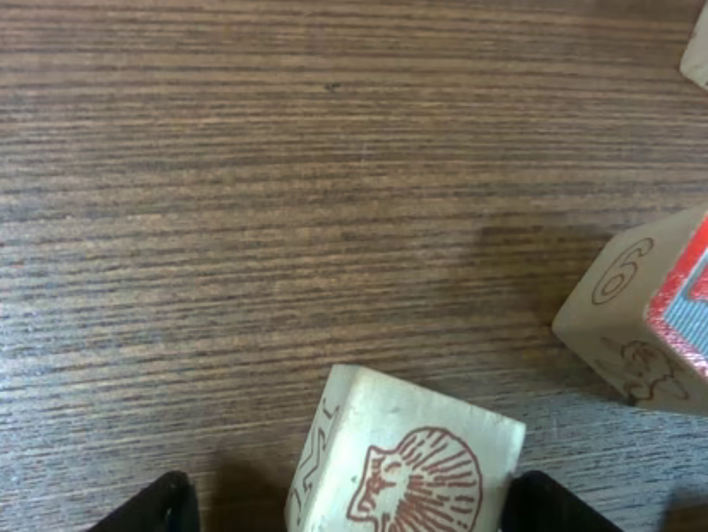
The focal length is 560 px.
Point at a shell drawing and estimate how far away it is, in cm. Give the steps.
Position in the image: (418, 498)
Edges: (360, 477), (476, 515)
Apparent size = sqrt((476 - 360)^2 + (515 - 477)^2) = 122 px
Real size: about 1.9 cm
Distance from the camera = focal length * real size / apparent size = 560 * 1.9 / 122 = 8.7 cm
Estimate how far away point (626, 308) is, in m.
0.099
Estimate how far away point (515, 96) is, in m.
0.128
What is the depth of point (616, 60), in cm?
13.5
